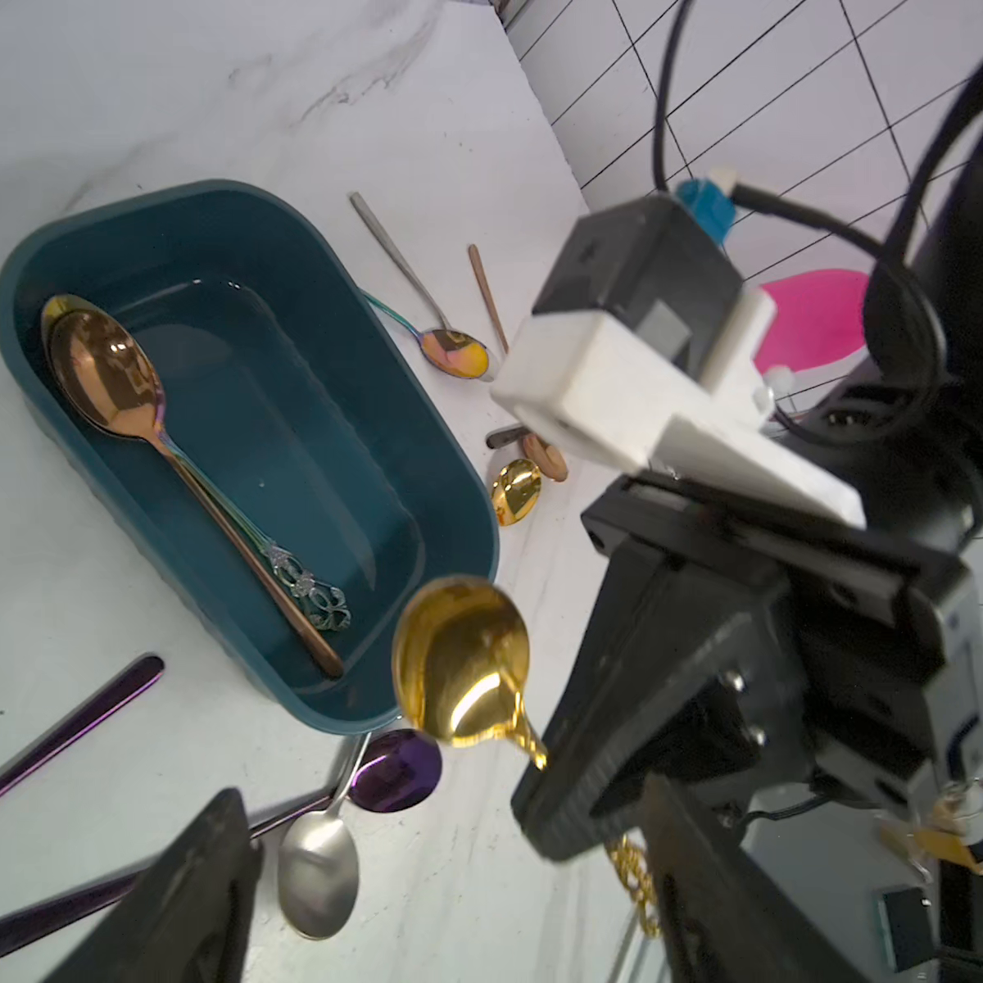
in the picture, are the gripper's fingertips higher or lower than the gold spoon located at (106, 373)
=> The gripper's fingertips are lower in the picture.
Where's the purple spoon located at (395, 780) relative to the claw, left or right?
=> Left, that's it.
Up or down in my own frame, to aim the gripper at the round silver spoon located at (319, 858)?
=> You'd move down.
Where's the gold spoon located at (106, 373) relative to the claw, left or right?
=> Left, that's it.
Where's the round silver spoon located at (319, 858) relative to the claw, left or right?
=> Left, that's it.
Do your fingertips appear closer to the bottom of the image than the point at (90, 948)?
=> No.
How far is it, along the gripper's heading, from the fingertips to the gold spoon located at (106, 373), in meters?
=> Looks like 0.170 m.
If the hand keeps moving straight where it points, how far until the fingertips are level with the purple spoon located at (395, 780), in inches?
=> About 5.7 in.
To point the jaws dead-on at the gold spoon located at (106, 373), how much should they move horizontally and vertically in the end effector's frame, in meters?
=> Go 0.141 m left and 0.024 m up.
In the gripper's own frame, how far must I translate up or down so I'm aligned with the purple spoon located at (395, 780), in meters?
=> The gripper should go 0.185 m down.
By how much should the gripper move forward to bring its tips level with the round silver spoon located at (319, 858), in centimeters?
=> Roughly 11.3 cm.
